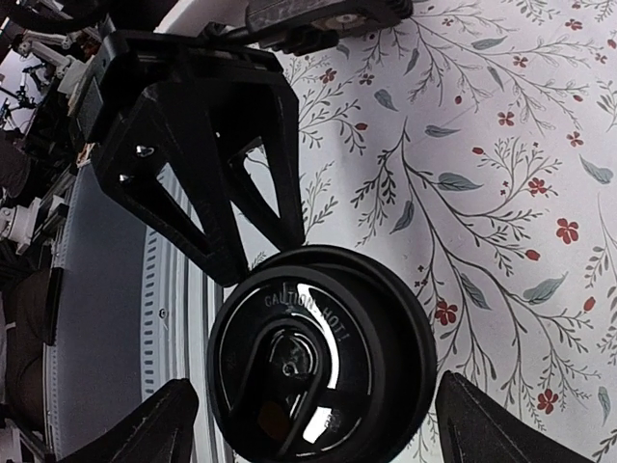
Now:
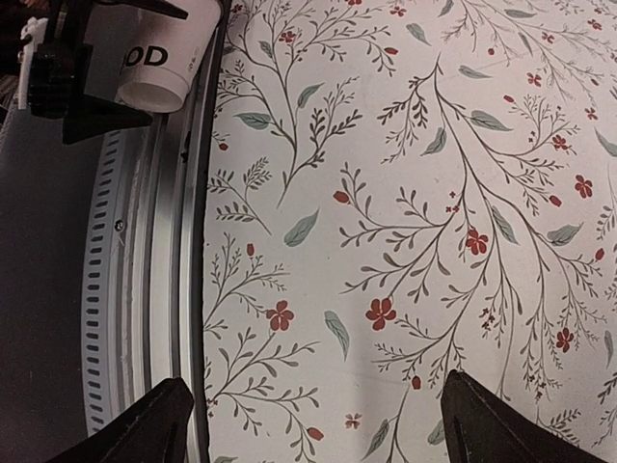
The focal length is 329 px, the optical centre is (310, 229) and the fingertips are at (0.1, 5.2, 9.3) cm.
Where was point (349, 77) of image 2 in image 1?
[326, 163]
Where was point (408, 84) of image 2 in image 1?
[377, 160]
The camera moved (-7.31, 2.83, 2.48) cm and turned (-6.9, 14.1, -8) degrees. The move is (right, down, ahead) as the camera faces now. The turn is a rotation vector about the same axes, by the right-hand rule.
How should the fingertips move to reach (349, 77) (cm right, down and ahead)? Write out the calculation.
Same point in image 1: (326, 163)
Lens distortion: noticeable, but triangulation still works here
Corrected for the turn = (326, 163) rotated by (6.9, -14.1, 8) degrees = (256, 116)
Disparity in x = 256 - 349 = -93 px
Pixels from centre = 256 - 310 = -54 px
Depth = (focal length · move right - pixels from centre · move ahead) / disparity = (329 · (-7.31) - (-54) · 2.48) / (-93) = (-2404.99 - (-133.92)) / (-93) = -2271.07 / (-93) = 24.4 cm
Right of the camera ≈ 3.2 cm
Down from the camera ≈ -12.2 cm
From the fingertips = (right, down, depth) - fingertips = (3.2, -12.2, 24.4) - (0.1, 5.2, 9.3) = (3.1, -17.4, 15.1) cm
If I closed now, would that point be between the fingertips? no
